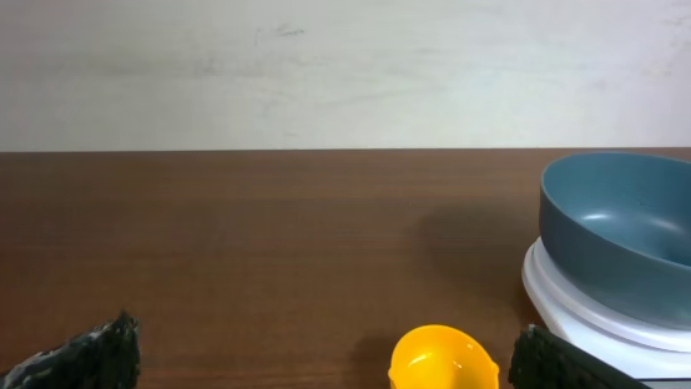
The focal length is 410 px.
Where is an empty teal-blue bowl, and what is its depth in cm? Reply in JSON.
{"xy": [637, 236], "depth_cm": 35.3}
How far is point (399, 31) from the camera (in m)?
0.546
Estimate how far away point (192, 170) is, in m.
0.564
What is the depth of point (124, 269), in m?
0.380
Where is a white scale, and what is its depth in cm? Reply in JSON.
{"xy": [606, 347], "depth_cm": 27.4}
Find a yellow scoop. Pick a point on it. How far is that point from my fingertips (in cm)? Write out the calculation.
Where the fingertips would meet: pixel (328, 345), depth ≈ 9.5 cm
Yellow scoop: pixel (443, 374), depth ≈ 26.8 cm
Ahead = object depth − fingertip depth = 26.8 − 9.5 = 17.3 cm
Right of the fingertips ≈ 7.5 cm
Down from the fingertips ≈ 8.1 cm
Total distance = √(ahead² + right² + down²) = √(17.3² + 7.5² + 8.1²) = 20.5 cm
